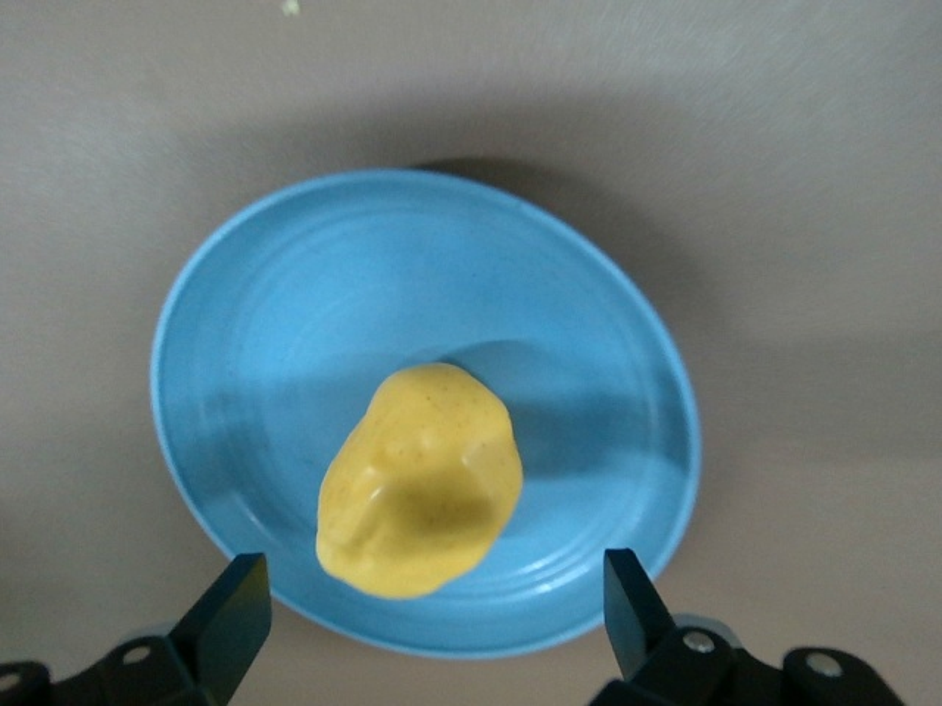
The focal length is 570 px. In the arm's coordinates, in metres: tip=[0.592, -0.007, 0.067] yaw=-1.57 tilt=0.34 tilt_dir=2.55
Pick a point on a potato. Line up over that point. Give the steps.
Potato: pixel (420, 499)
Spot straight below the gripper: (457, 503)
Error right in the image ≈ -0.012 m
Error up in the image ≈ 0.003 m
Image right, in the arm's axes = (cos(yaw), sin(yaw)) = (cos(-1.57), sin(-1.57)) = (0.001, -1.000)
Image up, in the arm's axes = (-sin(yaw), cos(yaw)) = (1.000, 0.001)
Move = error right × image right + error up × image up = -0.012 × (0.001, -1.000) + 0.003 × (1.000, 0.001) = (0.003, 0.012) m
Goal = tip + move = (0.592, -0.007) + (0.003, 0.012) = (0.595, 0.005) m
Length of the move = √(0.003² + 0.012²) = 0.012 m
Lined up already (within 0.02 m)? 0.012 < 0.02, so yes
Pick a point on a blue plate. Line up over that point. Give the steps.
Blue plate: pixel (265, 339)
Spot straight below the gripper: (457, 503)
Error right in the image ≈ -0.080 m
Error up in the image ≈ 0.042 m
Image right, in the arm's axes = (cos(yaw), sin(yaw)) = (cos(-1.57), sin(-1.57)) = (0.001, -1.000)
Image up, in the arm's axes = (-sin(yaw), cos(yaw)) = (1.000, 0.001)
Move = error right × image right + error up × image up = -0.080 × (0.001, -1.000) + 0.042 × (1.000, 0.001) = (0.042, 0.080) m
Goal = tip + move = (0.592, -0.007) + (0.042, 0.080) = (0.634, 0.073) m
Length of the move = √(0.042² + 0.080²) = 0.090 m
Lined up already (within 0.02 m)? 0.090 ≥ 0.02, so no
